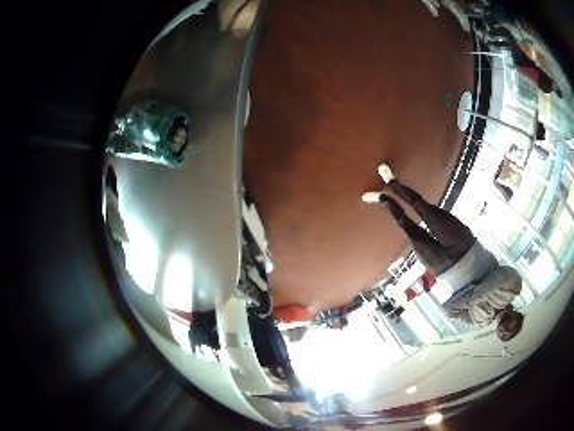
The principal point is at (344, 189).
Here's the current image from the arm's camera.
Q1. Has the spot at pixel (411, 115) got more than 2300 mm of space between it and the camera?
A1. No.

Q2. the depth at the spot at pixel (465, 202) in millimetres? Digits only.
A2. 1914

Q3. please estimate depth for the spot at pixel (327, 212)
Report lengths in millimetres. Digits only.
A3. 1178

